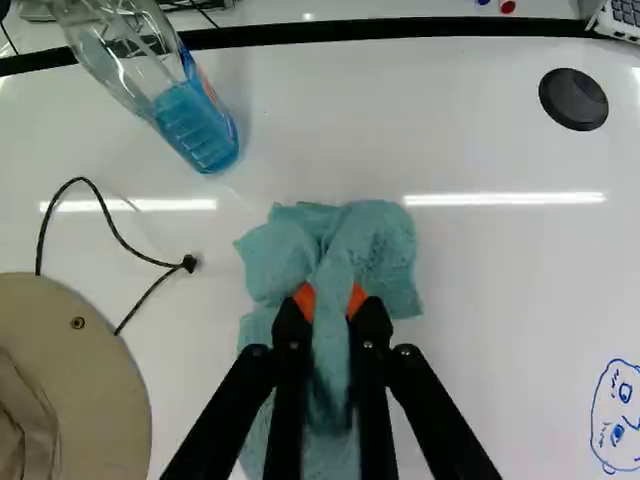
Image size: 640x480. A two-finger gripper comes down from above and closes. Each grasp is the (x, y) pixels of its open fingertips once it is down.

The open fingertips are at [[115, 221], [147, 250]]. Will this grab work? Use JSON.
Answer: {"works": false, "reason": "too_narrow"}

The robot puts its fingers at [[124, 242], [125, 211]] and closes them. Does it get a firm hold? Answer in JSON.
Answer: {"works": false, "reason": "finger_hits_object"}

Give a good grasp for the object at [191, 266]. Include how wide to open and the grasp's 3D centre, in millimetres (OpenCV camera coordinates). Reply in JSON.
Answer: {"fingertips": [[114, 240], [135, 213]], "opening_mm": 35, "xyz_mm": [-223, -25, 259]}

